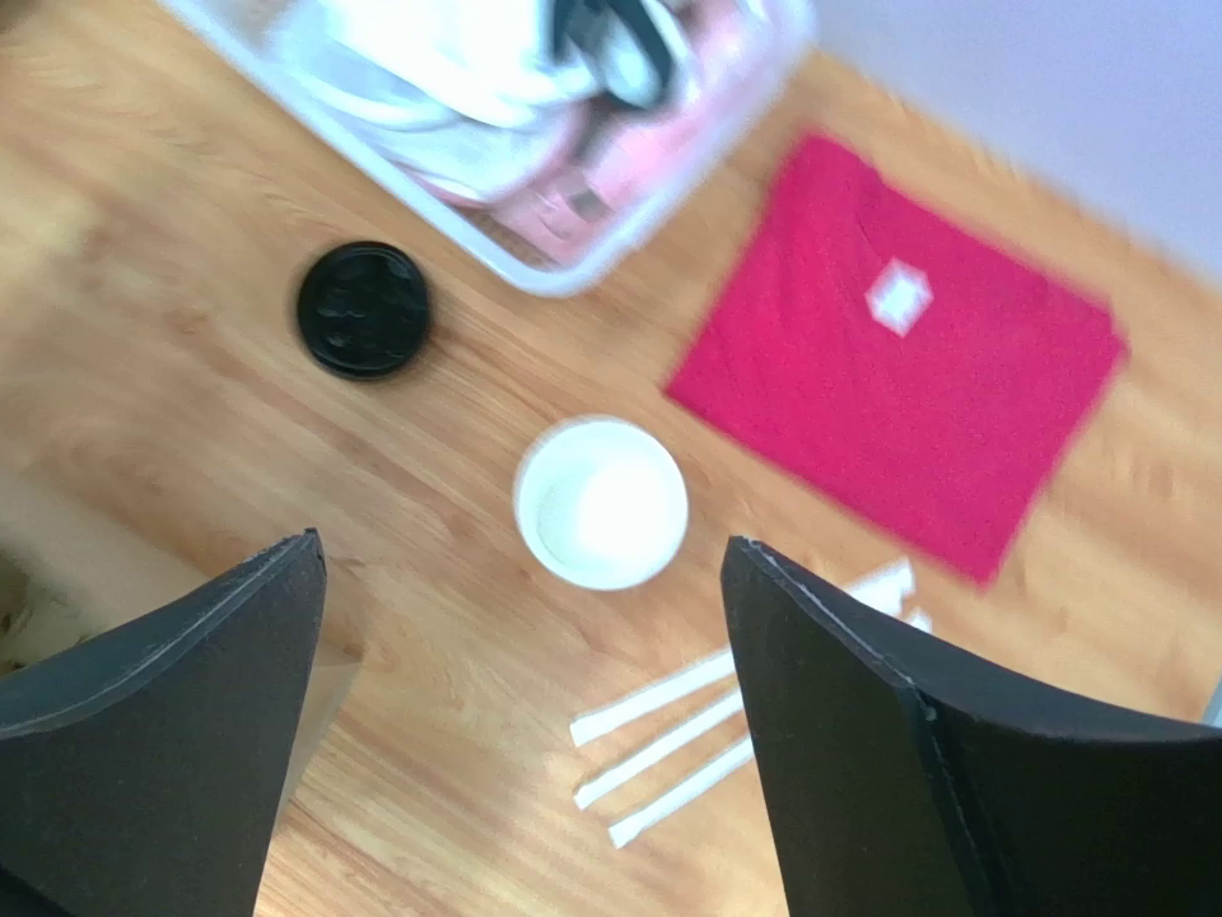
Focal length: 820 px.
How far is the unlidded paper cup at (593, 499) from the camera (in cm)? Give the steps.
Physical size ~ 9.2 cm
Edges: (522, 464), (679, 542)
Apparent size = sqrt((679 - 522)**2 + (542 - 464)**2) = 175 px
Depth = focal length * physical size / apparent size = 820 * 9.2 / 175 = 43.1 cm
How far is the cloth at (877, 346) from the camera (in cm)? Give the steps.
Physical size ~ 24.6 cm
Edges: (738, 262), (1058, 457)
Apparent size = sqrt((1058 - 738)**2 + (457 - 262)**2) = 375 px
Depth = focal length * physical size / apparent size = 820 * 24.6 / 375 = 53.8 cm
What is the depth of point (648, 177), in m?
0.469
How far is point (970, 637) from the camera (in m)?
0.528
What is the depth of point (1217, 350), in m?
0.572
